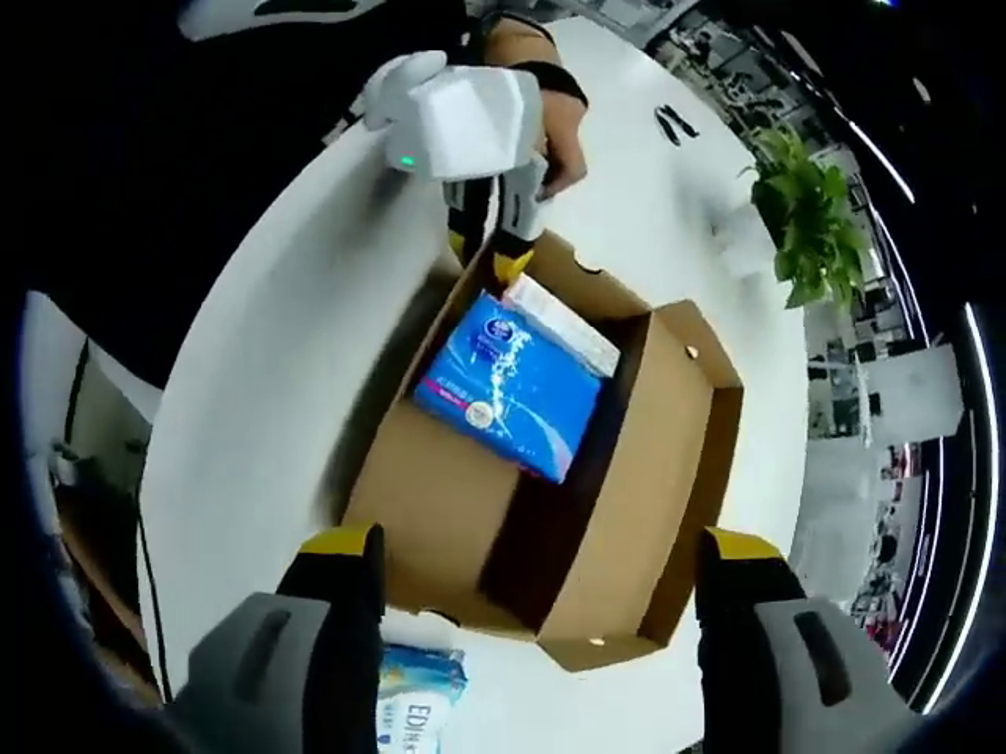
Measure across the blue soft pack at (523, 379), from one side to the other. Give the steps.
Real size: about 9.5 cm
Edge pixels: (484, 443), (548, 340)
Size in the image = sqrt((548 - 484)^2 + (443 - 340)^2) = 121 px
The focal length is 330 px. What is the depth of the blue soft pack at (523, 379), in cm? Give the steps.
Distance = focal length * real size / size in the image = 330 * 9.5 / 121 = 25.9 cm
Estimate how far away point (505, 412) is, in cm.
24.0
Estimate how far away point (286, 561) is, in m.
0.194
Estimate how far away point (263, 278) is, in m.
0.220
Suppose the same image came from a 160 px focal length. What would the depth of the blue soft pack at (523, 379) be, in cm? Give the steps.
Distance = focal length * real size / size in the image = 160 * 9.5 / 121 = 12.6 cm
